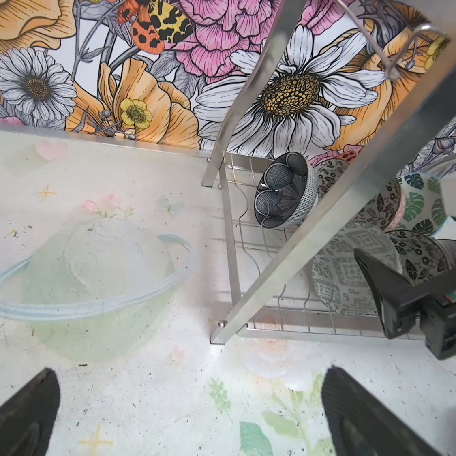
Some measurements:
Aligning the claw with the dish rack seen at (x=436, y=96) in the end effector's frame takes 0.10 m right and 0.08 m up.
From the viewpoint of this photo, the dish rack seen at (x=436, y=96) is 0.11 m away.
